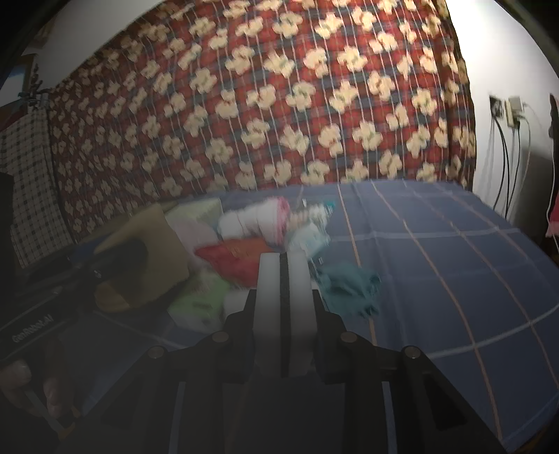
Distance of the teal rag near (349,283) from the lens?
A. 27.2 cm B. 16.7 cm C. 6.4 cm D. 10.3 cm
B.
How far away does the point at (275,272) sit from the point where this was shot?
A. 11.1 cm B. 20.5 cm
A.
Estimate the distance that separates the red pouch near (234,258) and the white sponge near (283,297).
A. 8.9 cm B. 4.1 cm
A.
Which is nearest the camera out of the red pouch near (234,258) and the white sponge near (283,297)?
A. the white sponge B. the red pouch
A.
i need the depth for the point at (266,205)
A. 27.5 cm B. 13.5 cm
A.
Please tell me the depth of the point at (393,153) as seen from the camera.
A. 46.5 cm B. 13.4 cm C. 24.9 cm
A.
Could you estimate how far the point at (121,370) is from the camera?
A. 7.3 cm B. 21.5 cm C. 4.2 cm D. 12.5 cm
D.
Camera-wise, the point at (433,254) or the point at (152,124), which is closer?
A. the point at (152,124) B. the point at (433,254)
B.
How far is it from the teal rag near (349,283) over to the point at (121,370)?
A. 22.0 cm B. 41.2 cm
A.
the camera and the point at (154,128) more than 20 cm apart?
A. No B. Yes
B.
